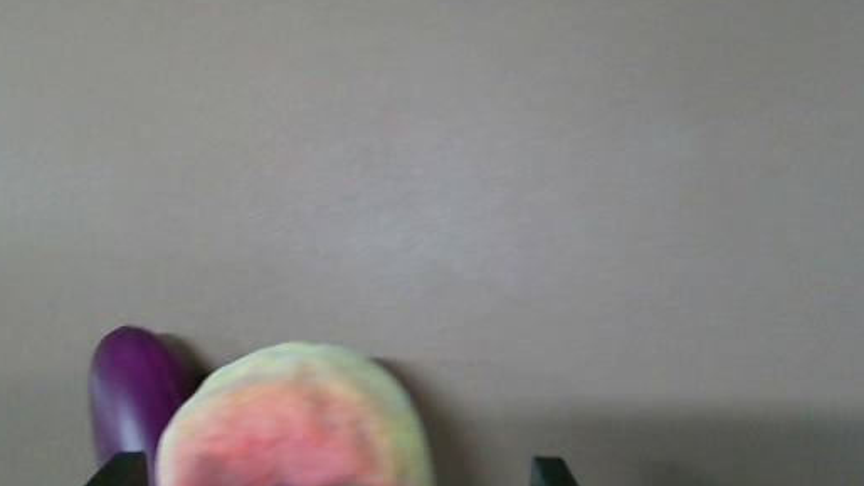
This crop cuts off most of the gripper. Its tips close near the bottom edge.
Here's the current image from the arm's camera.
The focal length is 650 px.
The hand-frame displacement from the fingertips to the peach at (296, 485) is 12 millimetres to the left, 3 millimetres down and 1 millimetre back.
Lining my fingers up with the eggplant at (128, 401) takes a sideways move of 74 millimetres to the left.
